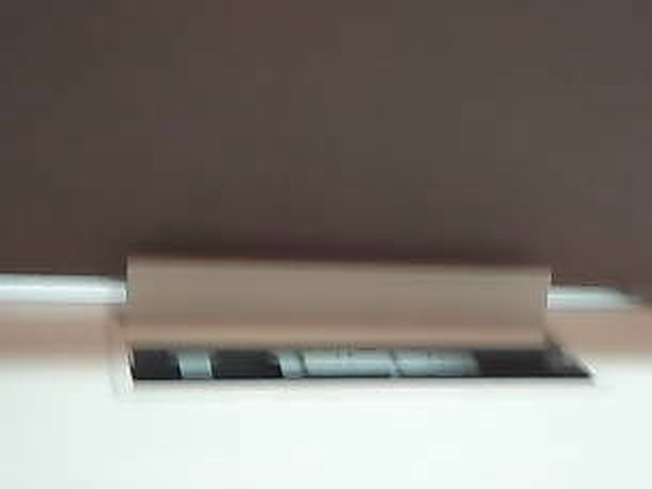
[request] Guess how far the surface at [640, 95] is from the lens.
(1) 82.2 centimetres (2) 148.5 centimetres
[reply] 1
[request] Which is the far one, the surface at [610, 263] or the surface at [71, 210]?
(1) the surface at [610, 263] (2) the surface at [71, 210]
[reply] 1
[request] Say how far the surface at [24, 244] is from the surface at [610, 263].
(1) 52.0 centimetres (2) 36.8 centimetres
[reply] 1
[request] What's the depth of the surface at [120, 242] in this frame?
(1) 321.7 centimetres (2) 157.8 centimetres (3) 656.2 centimetres (4) 77.3 centimetres
[reply] 4
[request] At what distance from the camera does the surface at [531, 278] appear?
(1) 155.1 centimetres (2) 513.6 centimetres (3) 282.2 centimetres (4) 85.2 centimetres
[reply] 4
[request] For this image, is the surface at [24, 244] less than 43 centimetres away from the camera?
(1) Yes (2) No
[reply] 2
